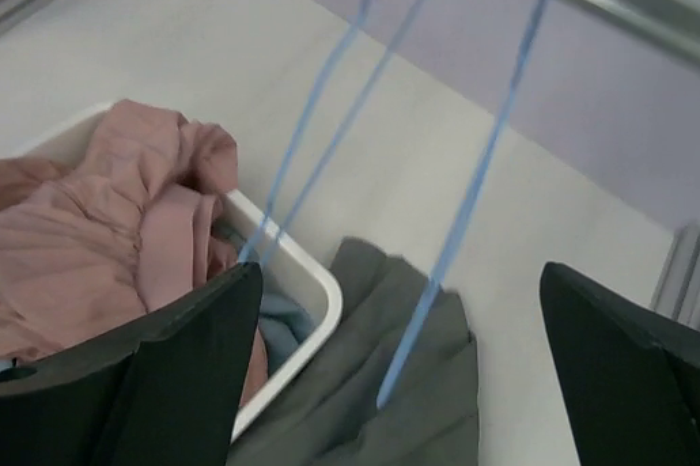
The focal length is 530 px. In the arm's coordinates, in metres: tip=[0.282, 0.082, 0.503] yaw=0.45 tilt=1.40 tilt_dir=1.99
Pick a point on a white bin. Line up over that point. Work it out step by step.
White bin: pixel (309, 284)
Going straight down, the gripper lands at: (336, 446)
Gap right in the picture ≈ -0.038 m
Gap up in the picture ≈ 0.133 m
Picture right, in the arm's axes = (cos(yaw), sin(yaw)) = (cos(0.45), sin(0.45)) = (0.900, 0.435)
Picture up, in the arm's axes = (-sin(yaw), cos(yaw)) = (-0.435, 0.900)
Move = gap right × picture right + gap up × picture up = -0.038 × (0.900, 0.435) + 0.133 × (-0.435, 0.900) = (-0.092, 0.103) m
Target = tip + move = (0.282, 0.082) + (-0.092, 0.103) = (0.190, 0.185) m
Distance to move = √((-0.092)² + 0.103²) = 0.138 m
Lined up already (within 0.02 m)? 0.138 ≥ 0.02, so no
